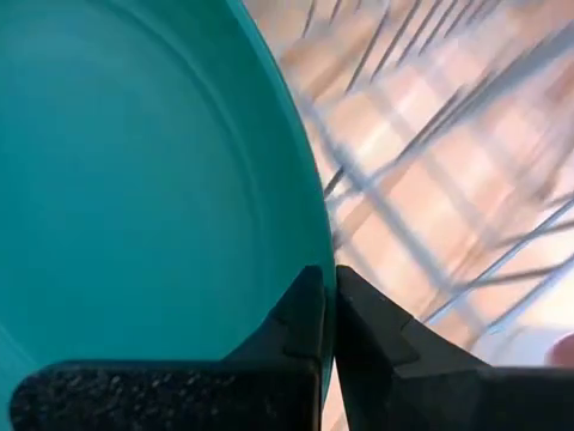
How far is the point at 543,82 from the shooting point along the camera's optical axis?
1.487ft

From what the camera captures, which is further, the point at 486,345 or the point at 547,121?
the point at 547,121

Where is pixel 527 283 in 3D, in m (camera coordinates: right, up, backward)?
(0.235, -0.066, -0.378)

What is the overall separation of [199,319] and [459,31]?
469mm

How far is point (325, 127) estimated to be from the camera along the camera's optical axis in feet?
1.28

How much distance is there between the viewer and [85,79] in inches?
5.02

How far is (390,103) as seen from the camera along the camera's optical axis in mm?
412

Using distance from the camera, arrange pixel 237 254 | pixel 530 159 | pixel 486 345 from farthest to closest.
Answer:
1. pixel 530 159
2. pixel 486 345
3. pixel 237 254

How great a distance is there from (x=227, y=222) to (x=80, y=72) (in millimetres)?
70

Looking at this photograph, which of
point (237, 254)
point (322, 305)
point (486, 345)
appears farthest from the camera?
point (486, 345)

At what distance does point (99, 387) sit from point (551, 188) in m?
0.48

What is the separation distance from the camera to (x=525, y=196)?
1.332 ft

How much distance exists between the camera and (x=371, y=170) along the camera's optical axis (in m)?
0.39

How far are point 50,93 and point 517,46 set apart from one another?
1.675 feet

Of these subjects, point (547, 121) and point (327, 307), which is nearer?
point (327, 307)

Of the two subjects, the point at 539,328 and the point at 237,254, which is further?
the point at 539,328

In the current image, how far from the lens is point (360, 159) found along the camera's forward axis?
387mm

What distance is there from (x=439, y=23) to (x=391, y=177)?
0.699 feet

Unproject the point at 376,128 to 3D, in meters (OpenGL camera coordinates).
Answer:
(0.091, 0.089, -0.400)

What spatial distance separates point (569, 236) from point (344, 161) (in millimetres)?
247

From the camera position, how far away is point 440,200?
389mm

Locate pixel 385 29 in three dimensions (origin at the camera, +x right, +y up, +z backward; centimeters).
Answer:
(11.1, 21.0, -43.9)

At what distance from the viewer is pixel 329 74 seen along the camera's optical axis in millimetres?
410
